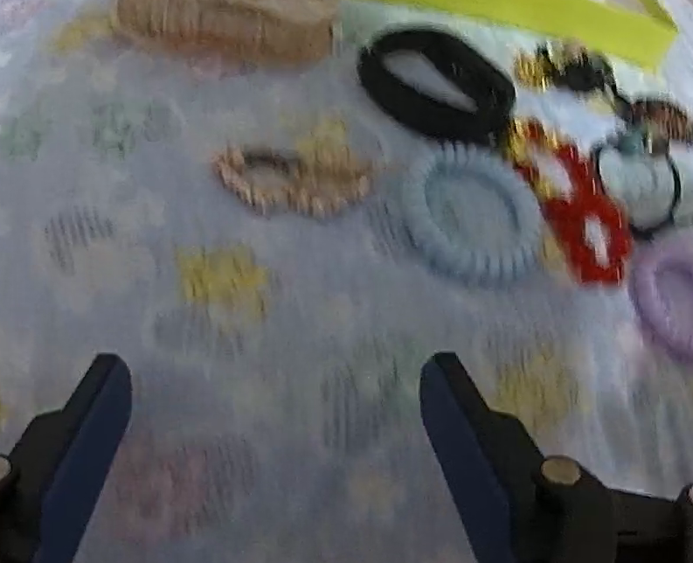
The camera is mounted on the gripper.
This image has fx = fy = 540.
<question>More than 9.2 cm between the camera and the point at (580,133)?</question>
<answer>yes</answer>
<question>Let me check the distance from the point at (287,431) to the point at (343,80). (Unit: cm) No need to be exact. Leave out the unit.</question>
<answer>14</answer>
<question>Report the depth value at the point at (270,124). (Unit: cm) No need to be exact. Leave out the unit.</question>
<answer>18</answer>
